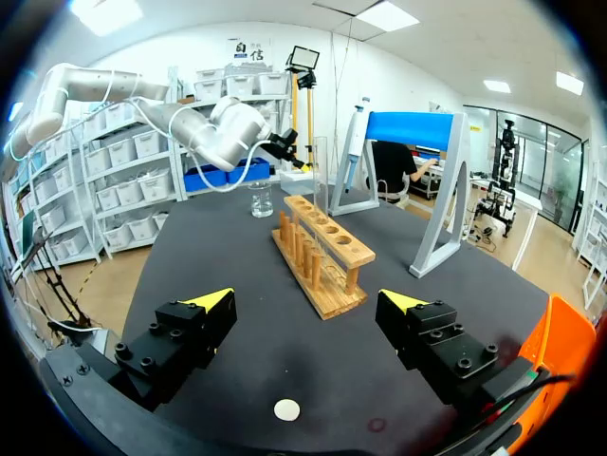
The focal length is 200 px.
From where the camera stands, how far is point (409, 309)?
0.07 meters

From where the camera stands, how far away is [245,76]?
1.48 meters

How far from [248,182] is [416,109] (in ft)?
11.37

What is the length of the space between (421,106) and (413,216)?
13.005ft

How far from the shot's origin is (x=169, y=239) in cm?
41.6

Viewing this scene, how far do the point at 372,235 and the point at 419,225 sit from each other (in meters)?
0.15

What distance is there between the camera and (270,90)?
5.313 feet

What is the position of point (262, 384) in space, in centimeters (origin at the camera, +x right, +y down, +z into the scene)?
(-4.6, 16.6, 15.1)

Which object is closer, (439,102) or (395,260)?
(395,260)

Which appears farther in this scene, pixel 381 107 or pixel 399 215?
pixel 381 107

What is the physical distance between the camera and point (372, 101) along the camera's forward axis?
2.62 m

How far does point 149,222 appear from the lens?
1.61m

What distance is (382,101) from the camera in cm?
269.0

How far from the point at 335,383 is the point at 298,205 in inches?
11.34

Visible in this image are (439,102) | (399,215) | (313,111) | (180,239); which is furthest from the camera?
(439,102)

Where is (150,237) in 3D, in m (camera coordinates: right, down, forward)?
(-1.683, 0.161, 1.655)

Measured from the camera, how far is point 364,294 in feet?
0.83

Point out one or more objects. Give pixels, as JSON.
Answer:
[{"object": "stopper", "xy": [286, 409]}]
